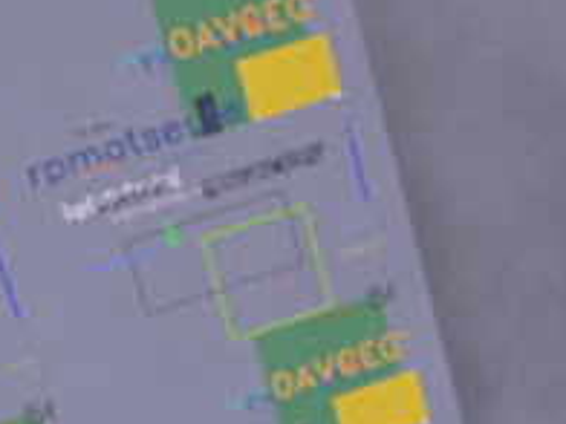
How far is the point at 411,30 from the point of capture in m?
0.318

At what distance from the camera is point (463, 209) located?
0.337 meters

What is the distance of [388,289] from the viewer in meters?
0.308

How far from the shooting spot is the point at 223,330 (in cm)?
29.8

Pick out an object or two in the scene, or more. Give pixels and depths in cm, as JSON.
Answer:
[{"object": "book", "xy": [174, 261], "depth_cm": 28.9}]

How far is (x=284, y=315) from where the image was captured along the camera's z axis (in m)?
0.302

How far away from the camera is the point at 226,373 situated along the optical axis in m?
0.301
